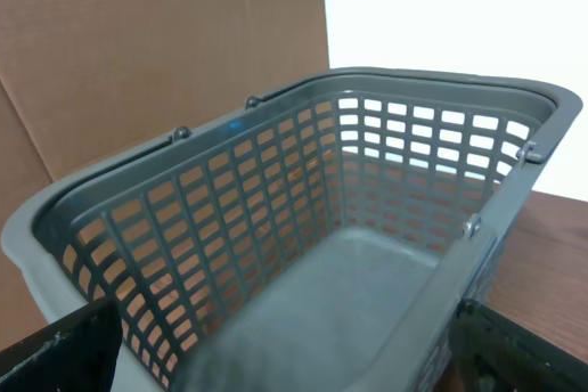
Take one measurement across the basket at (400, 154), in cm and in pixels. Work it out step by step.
Physical size ≈ 31.7 cm
Opposite edges: (3, 229), (508, 229)
Size in pixels = 508 - 3 = 505 px
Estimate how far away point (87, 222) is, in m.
0.31
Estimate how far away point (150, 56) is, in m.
0.50
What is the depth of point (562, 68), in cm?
56.6
